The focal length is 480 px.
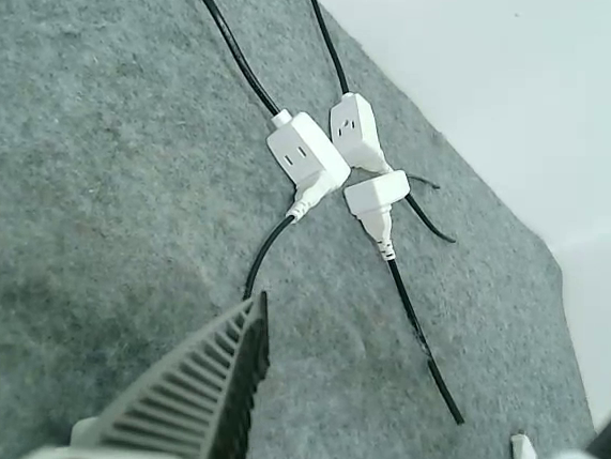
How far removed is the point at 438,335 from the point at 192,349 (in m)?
0.32

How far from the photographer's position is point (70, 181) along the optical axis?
191mm

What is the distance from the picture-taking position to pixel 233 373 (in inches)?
3.69

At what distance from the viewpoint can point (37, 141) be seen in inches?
7.35

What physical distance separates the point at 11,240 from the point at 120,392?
0.213 ft

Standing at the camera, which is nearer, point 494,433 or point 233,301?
point 233,301

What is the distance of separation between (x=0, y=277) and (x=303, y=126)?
0.580ft

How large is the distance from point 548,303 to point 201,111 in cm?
56.3

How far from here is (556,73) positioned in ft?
1.60

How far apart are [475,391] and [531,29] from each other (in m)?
0.33

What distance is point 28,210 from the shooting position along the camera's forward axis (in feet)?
0.57

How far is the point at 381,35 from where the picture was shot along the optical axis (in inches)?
18.15

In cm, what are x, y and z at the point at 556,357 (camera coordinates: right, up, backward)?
(30.7, -15.7, -58.4)

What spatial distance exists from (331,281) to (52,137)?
6.67 inches

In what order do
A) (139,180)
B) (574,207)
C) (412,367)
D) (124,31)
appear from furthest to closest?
(574,207) > (412,367) > (124,31) > (139,180)

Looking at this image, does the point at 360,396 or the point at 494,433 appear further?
the point at 494,433

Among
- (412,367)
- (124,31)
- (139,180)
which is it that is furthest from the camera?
(412,367)

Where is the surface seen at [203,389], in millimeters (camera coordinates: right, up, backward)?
(-18, -29, -88)

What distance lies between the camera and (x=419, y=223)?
16.86 inches

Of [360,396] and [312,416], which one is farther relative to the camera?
[360,396]

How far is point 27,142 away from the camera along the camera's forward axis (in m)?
0.18

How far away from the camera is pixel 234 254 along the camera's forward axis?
243mm

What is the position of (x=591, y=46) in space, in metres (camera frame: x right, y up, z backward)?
(0.278, 0.178, -0.463)
